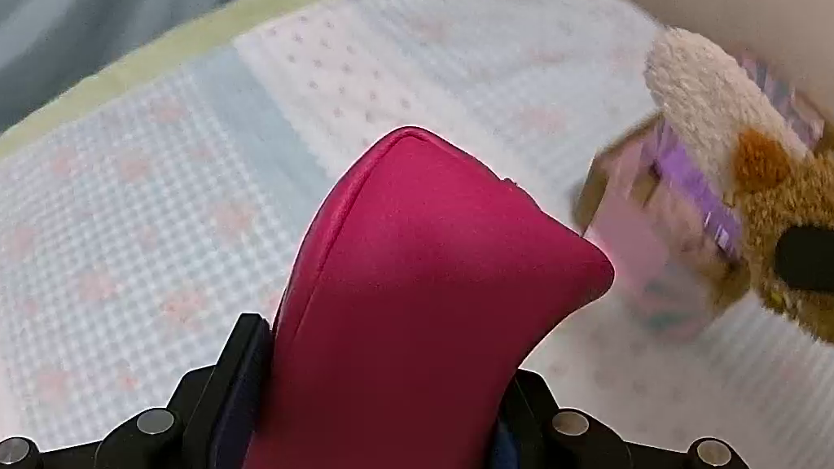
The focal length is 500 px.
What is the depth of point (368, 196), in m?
0.091
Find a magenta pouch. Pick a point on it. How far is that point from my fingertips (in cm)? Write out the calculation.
Where the fingertips would meet: at (358, 346), depth ≈ 13.1 cm
Magenta pouch: at (405, 345), depth ≈ 8.8 cm
Ahead = object depth − fingertip depth = 8.8 − 13.1 = -4.3 cm
Right of the fingertips ≈ 0.8 cm
Down from the fingertips ≈ -1.2 cm
Straight-line distance = √(ahead² + right² + down²) = √((-4.3)² + 0.8² + (-1.2)²) = 4.5 cm
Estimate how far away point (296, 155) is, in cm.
47.5
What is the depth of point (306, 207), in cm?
43.9
